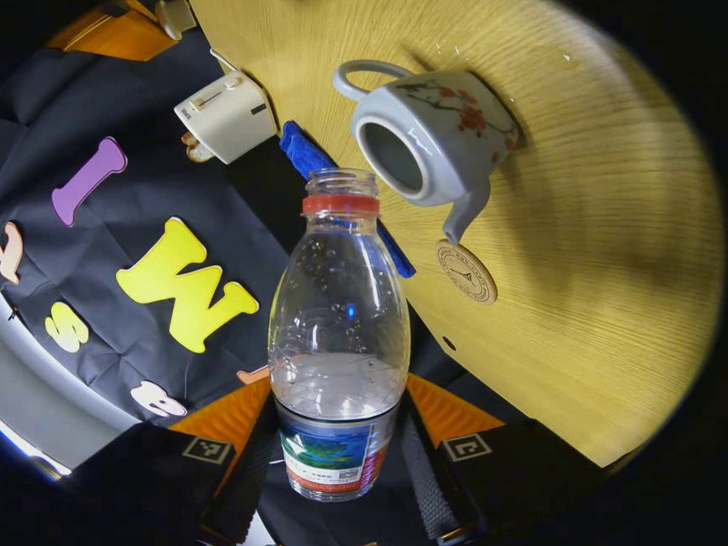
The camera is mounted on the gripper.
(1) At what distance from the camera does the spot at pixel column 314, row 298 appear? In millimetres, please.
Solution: I'd estimate 90 millimeters.
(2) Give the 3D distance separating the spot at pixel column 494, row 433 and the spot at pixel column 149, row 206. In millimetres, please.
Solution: My estimate is 749 millimeters.
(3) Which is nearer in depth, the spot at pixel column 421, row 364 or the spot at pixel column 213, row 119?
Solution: The spot at pixel column 213, row 119 is closer to the camera.
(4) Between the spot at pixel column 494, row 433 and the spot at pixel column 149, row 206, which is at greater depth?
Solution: The more distant is the spot at pixel column 149, row 206.
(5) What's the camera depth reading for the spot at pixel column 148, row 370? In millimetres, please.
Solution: Depth: 646 millimeters.
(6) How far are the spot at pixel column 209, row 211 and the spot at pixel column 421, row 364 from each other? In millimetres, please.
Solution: Around 803 millimeters.
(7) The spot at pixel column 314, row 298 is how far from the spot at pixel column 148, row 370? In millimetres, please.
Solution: Estimated: 1005 millimeters.
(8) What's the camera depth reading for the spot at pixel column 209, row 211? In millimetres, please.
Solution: It's about 547 millimeters away.
